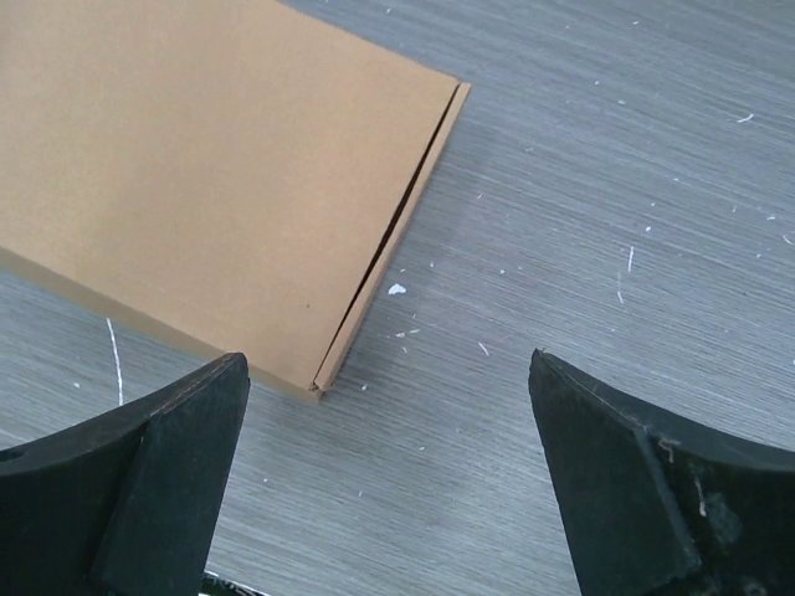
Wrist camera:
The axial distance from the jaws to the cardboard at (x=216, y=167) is 5.0 inches.
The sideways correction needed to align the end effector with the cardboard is 3.4 inches left.
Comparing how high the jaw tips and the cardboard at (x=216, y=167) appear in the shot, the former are lower.
